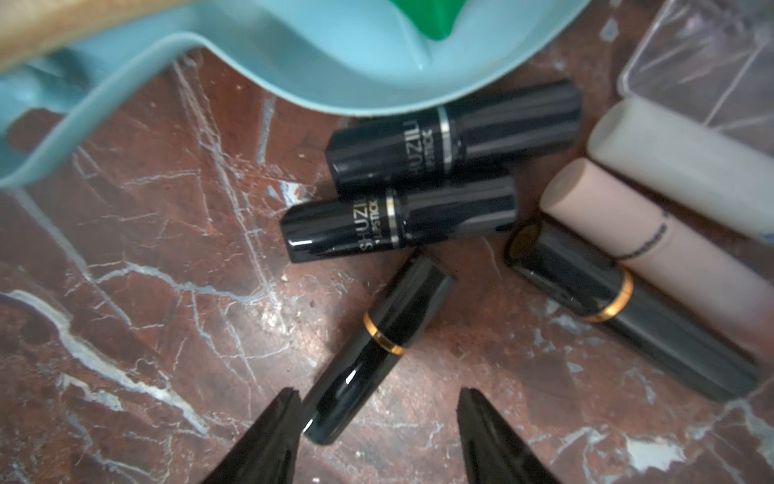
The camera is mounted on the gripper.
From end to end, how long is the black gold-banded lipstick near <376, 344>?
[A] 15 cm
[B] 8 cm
[B] 8 cm

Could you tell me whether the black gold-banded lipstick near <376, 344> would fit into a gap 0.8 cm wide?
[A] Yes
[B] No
[B] No

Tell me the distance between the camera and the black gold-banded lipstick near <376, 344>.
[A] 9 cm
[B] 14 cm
[A] 9 cm

